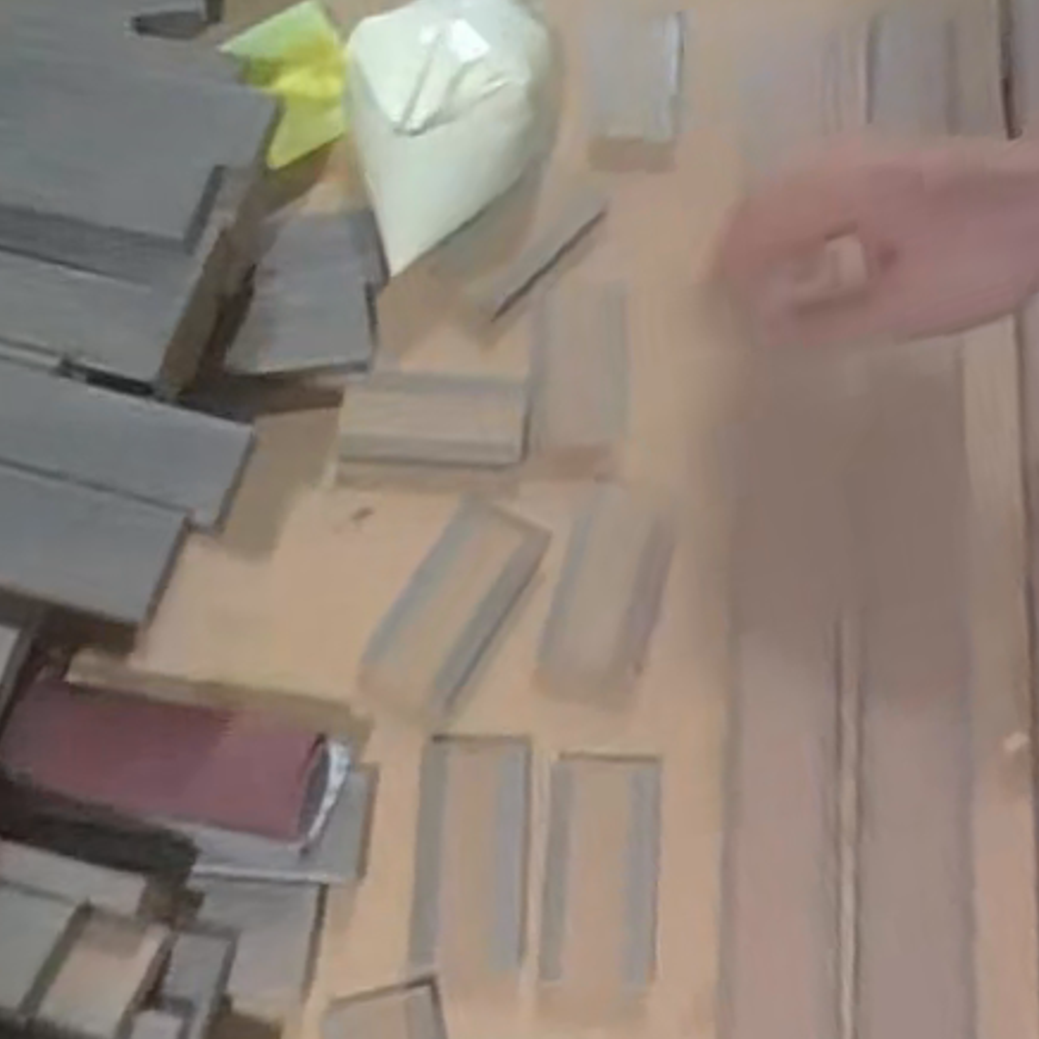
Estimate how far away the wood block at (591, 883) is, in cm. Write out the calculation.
Opposite edges: (605, 756), (593, 1005)
Physical span: about 9.3 cm
Span in the image = sqrt((605 - 593)^2 + (1005 - 756)^2) = 249 px
Focal length: about 1350 px
Depth = focal length * physical span / span in the image = 1350 * 9.3 / 249 = 50.4 cm
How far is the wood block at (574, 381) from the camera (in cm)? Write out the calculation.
Opposite edges: (580, 280), (580, 458)
Physical span: about 7.8 cm
Span in the image = 458 - 280 = 178 px
Depth = focal length * physical span / span in the image = 1350 * 7.8 / 178 = 59.2 cm
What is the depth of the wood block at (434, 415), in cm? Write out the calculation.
Opposite edges: (338, 417), (528, 425)
Physical span: about 8.2 cm
Span in the image = sqrt((528 - 338)^2 + (425 - 417)^2) = 190 px
Depth = focal length * physical span / span in the image = 1350 * 8.2 / 190 = 58.3 cm
